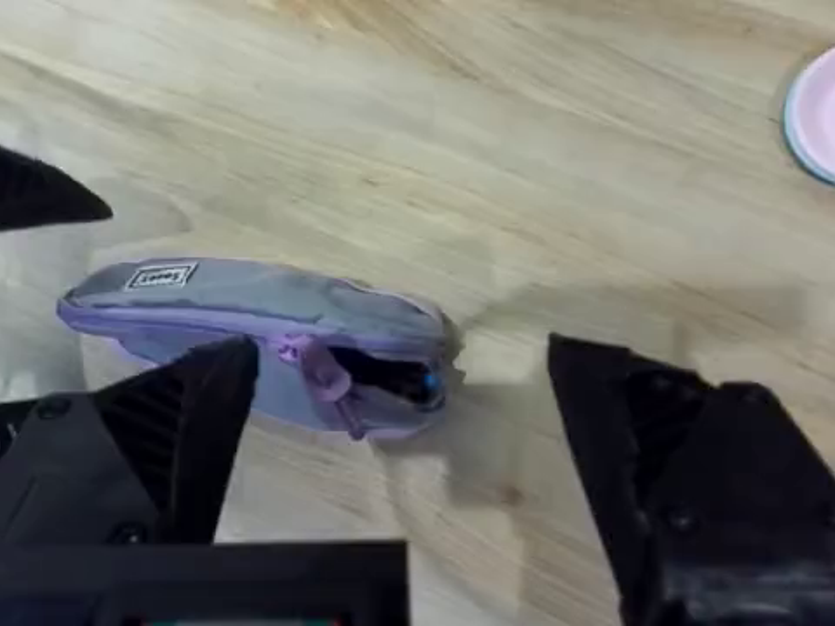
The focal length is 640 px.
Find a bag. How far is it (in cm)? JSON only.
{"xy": [251, 322], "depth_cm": 30.0}
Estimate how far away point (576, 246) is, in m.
0.372
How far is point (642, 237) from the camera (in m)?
0.366
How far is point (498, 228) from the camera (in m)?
0.382
